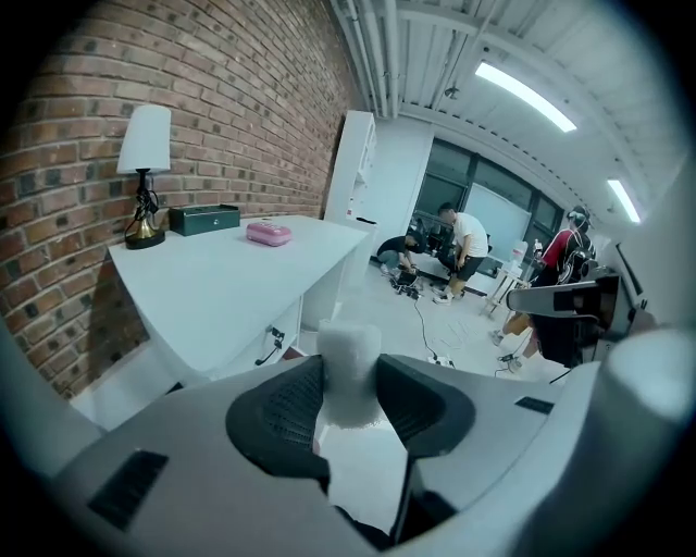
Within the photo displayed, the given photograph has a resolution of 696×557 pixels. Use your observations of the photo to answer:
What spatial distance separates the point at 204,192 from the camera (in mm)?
540

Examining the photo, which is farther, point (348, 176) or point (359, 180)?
point (359, 180)

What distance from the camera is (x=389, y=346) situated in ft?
4.229

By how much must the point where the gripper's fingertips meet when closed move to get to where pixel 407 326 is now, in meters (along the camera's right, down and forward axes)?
(0.616, 0.474, 1.476)

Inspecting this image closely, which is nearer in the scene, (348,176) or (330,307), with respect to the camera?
(330,307)

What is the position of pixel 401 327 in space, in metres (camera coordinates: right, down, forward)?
(0.554, 0.525, 1.553)

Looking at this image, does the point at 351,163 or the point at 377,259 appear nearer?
the point at 351,163

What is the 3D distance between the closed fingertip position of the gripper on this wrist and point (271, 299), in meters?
0.217

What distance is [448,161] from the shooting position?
2.714m

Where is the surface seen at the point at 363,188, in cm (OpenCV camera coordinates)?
(27.6, -138.5, 242.5)

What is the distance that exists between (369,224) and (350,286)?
818mm

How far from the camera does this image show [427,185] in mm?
2970

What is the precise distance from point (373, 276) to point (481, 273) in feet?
8.940

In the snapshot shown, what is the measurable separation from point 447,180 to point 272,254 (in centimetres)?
385.8

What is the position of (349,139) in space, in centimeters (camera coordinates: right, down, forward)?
(3.6, -151.0, 151.6)

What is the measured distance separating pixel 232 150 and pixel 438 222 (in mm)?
3692

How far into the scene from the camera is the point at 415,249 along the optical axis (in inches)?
120.63

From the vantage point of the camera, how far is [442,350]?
1339 mm

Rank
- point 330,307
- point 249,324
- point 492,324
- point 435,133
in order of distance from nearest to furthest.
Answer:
point 249,324 < point 330,307 < point 492,324 < point 435,133

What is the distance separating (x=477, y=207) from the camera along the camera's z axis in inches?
113.24

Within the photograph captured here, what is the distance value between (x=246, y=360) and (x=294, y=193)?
1.299 metres

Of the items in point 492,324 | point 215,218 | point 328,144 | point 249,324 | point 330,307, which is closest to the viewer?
point 249,324

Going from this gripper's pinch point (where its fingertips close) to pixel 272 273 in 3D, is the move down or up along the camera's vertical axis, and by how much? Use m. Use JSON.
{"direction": "up", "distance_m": 0.058}

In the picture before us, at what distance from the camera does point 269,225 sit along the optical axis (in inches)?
19.91

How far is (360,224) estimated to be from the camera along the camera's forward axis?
6.077 ft

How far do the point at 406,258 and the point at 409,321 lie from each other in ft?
4.669

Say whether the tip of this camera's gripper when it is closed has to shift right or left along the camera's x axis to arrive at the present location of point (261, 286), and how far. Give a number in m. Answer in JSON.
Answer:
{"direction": "left", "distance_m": 0.175}
